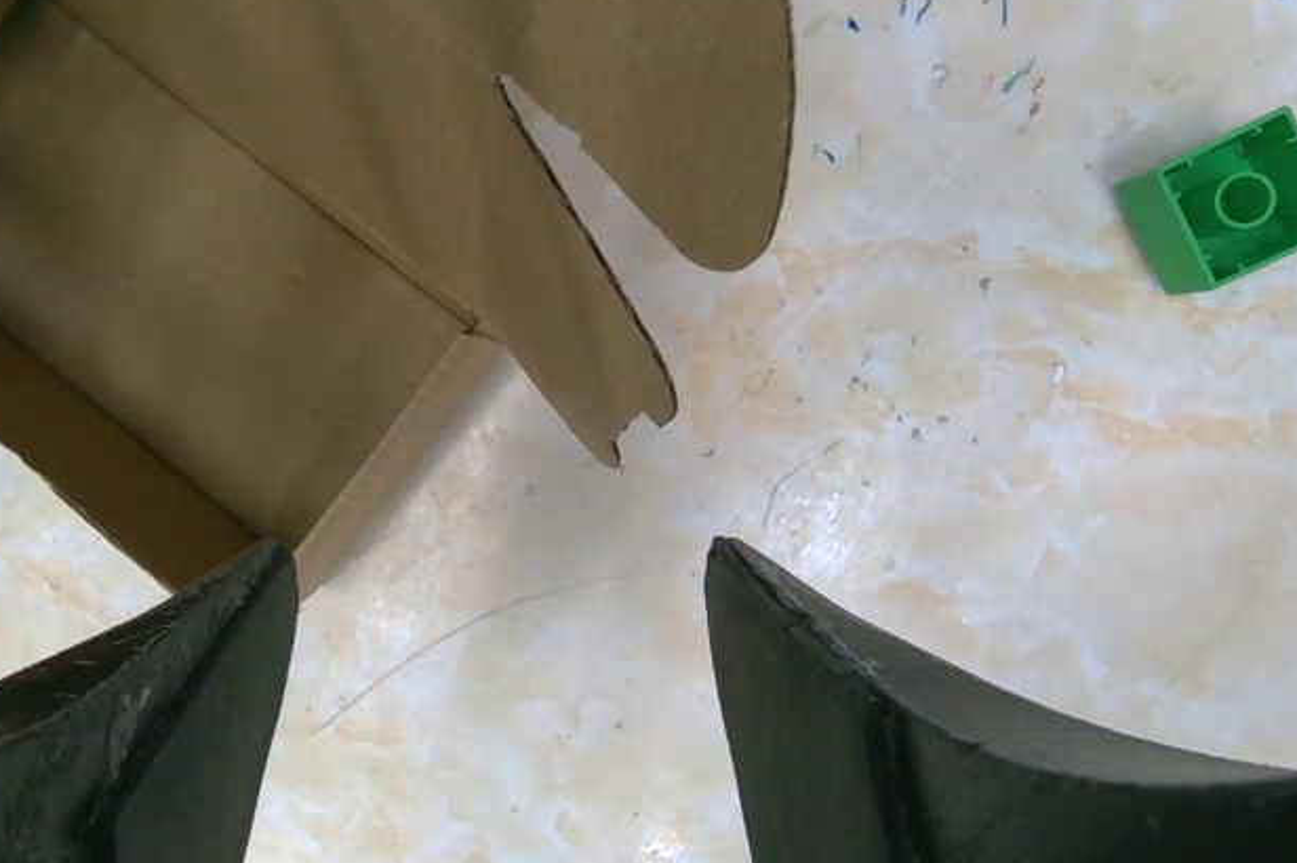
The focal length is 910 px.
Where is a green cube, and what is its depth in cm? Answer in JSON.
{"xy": [1228, 209], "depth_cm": 21.5}
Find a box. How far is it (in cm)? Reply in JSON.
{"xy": [211, 236], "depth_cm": 26.1}
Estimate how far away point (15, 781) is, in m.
0.065
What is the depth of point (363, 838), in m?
0.268
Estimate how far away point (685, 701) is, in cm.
25.5
